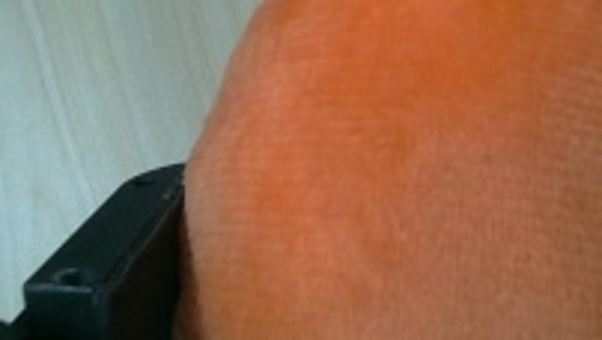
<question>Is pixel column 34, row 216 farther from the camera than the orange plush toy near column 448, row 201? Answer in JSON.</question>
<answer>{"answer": true}</answer>
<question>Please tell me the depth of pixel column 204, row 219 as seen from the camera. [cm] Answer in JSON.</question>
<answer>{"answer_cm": 7.9}</answer>
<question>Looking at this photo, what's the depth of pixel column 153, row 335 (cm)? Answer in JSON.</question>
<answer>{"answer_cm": 7.8}</answer>
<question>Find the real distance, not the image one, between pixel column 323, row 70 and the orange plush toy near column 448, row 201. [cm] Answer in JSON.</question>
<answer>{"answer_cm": 2.0}</answer>
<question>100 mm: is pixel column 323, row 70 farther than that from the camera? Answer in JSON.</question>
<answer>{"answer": false}</answer>
